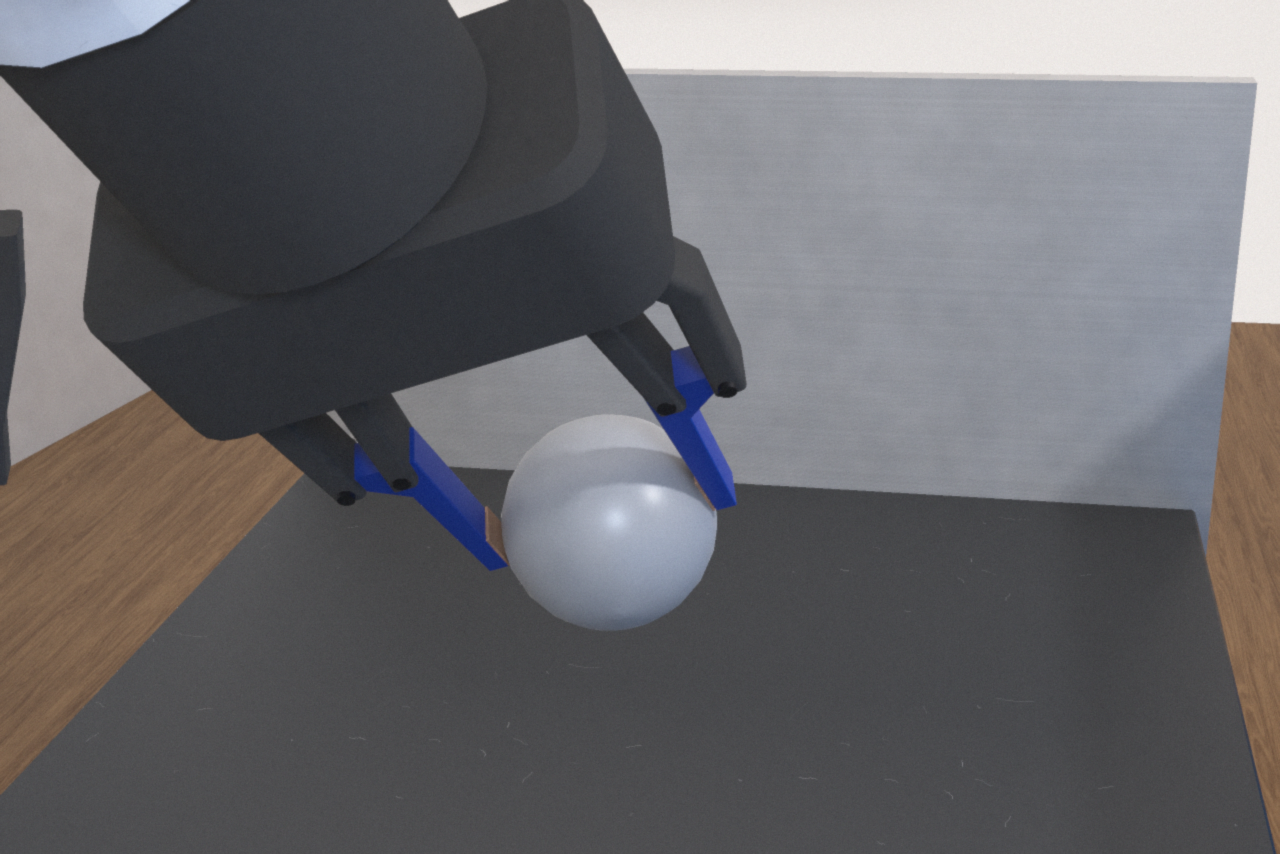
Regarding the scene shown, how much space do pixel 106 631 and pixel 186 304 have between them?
2670mm

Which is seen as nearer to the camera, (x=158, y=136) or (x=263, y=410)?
(x=158, y=136)

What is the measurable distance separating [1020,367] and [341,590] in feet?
1.544

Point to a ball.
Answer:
(607, 523)

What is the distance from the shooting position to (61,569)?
308.0 cm

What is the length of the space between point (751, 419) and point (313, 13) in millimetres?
954

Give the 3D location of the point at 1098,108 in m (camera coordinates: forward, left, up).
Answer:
(1.102, -0.289, 0.200)

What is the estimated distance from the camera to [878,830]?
0.848m

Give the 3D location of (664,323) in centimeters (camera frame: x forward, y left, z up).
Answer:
(121.0, -1.7, 7.2)

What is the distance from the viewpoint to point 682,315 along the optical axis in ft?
1.249

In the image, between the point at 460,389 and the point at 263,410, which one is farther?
the point at 460,389

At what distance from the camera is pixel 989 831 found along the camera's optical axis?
2.773 feet

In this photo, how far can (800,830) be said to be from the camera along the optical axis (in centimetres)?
84.9

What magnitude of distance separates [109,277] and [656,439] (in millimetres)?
154

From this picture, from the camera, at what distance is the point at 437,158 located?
31.4cm

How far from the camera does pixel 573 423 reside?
45.5 centimetres

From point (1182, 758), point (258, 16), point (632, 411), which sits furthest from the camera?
point (632, 411)

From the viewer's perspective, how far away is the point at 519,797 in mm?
881
